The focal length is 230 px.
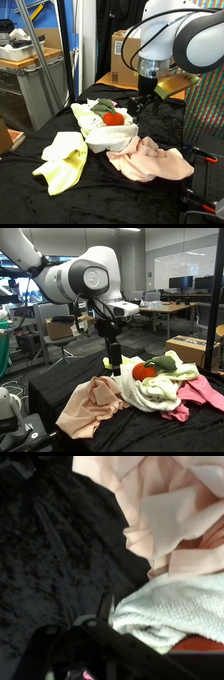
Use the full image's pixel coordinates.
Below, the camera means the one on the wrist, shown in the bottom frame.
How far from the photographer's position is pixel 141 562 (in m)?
0.30

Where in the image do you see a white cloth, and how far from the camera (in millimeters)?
(187,602), 230 millimeters

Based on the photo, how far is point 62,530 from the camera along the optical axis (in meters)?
0.30

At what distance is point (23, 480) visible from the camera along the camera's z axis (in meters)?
0.30

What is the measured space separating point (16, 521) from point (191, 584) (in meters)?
0.23

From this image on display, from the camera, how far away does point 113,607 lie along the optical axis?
0.14 meters

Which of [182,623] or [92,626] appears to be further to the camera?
[182,623]

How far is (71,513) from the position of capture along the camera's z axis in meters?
0.29

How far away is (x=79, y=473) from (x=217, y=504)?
0.16 meters

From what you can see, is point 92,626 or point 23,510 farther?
point 23,510

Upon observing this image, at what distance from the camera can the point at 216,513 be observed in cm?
18.2

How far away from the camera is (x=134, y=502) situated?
0.26 metres

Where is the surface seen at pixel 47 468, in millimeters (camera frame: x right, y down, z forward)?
(-76, -119, 281)

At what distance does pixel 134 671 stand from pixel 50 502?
0.841 feet

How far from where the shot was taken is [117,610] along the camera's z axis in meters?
0.30

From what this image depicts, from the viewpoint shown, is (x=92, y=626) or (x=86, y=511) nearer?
(x=92, y=626)

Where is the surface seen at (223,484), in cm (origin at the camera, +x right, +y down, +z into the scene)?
(9.0, -6.7, 17.6)

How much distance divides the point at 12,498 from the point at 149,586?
20.5 centimetres
